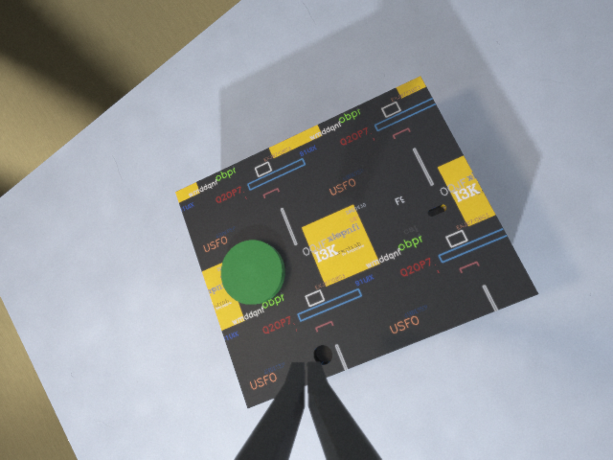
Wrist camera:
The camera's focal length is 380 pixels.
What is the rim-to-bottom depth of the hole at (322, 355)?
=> Around 1.0 cm
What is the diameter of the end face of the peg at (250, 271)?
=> Around 3.9 cm
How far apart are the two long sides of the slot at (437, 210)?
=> Around 0.4 cm
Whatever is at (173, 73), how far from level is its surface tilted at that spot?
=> Around 0°
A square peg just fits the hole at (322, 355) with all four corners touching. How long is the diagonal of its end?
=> Around 1.1 cm
